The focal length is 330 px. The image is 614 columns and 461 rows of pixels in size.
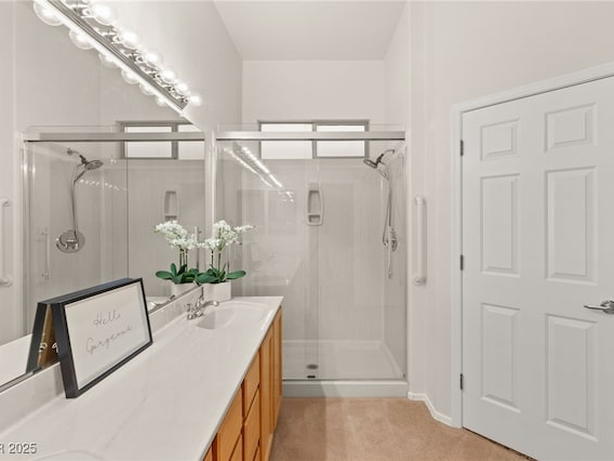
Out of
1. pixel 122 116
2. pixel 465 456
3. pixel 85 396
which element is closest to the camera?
pixel 85 396

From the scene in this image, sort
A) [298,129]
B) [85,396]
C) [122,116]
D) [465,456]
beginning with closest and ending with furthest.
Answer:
[85,396] → [122,116] → [465,456] → [298,129]

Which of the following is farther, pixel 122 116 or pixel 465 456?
pixel 465 456

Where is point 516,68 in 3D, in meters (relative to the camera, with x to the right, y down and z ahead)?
(1.26, -0.97, 1.92)

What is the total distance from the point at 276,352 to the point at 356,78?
3.09m

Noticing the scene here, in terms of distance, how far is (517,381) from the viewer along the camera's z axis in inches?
76.7

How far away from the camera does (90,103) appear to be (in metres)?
1.24

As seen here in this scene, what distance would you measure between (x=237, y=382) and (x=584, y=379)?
6.12 feet

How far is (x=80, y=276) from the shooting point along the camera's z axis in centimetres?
120

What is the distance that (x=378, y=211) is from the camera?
9.10 feet

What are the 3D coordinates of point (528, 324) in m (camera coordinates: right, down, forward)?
(1.32, 0.56, 1.90)

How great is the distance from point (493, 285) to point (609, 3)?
158cm

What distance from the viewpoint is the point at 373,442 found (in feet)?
6.77

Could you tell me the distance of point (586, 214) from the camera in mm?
1692

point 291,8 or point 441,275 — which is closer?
point 441,275

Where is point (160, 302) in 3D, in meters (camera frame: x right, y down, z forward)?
(-0.77, 0.38, 1.76)

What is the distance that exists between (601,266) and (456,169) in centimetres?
95

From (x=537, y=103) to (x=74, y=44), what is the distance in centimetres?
225

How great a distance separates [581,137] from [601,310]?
0.91m

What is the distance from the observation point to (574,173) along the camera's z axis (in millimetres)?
1727

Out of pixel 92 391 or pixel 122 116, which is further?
pixel 122 116

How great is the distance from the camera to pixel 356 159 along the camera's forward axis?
110 inches

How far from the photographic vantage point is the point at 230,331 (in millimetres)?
1647
